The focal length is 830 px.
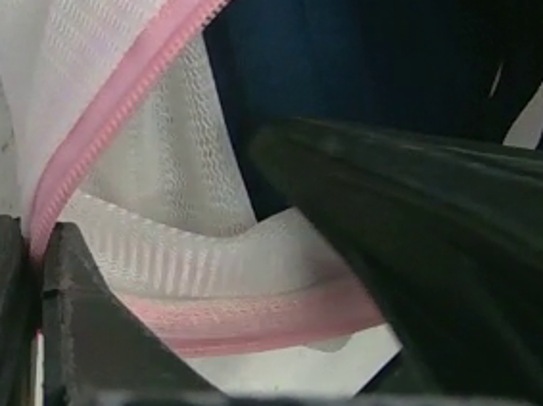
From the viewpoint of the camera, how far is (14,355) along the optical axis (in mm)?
103

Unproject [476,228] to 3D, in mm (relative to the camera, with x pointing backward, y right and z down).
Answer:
(-121, 26, 3)

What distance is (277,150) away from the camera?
146 millimetres

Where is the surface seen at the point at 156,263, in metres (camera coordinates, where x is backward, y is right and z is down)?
(-0.168, -0.023, 0.012)

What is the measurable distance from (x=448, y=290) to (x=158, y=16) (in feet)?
0.191

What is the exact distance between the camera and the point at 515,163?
12.4 centimetres

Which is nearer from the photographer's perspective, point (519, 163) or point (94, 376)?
point (94, 376)

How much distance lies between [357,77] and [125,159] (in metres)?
0.056

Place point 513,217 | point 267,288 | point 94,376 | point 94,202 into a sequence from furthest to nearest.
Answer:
point 267,288
point 94,202
point 513,217
point 94,376

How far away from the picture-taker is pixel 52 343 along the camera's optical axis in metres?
0.087

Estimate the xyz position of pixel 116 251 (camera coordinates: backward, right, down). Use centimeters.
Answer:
(-16.4, -3.1, 1.0)

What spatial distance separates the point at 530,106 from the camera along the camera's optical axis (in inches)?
8.74

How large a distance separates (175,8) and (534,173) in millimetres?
53

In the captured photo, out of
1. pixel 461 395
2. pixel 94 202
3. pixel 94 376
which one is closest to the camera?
pixel 94 376

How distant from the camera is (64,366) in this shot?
0.266 ft

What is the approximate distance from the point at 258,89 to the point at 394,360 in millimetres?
144

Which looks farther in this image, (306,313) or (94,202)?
(306,313)

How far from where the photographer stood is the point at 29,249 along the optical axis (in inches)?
4.94

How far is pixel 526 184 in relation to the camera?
12.1 centimetres

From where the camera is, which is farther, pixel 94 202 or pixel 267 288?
pixel 267 288

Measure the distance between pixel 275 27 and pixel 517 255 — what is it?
7.4 centimetres

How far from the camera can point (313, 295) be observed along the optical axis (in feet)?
0.629

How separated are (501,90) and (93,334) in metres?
0.151
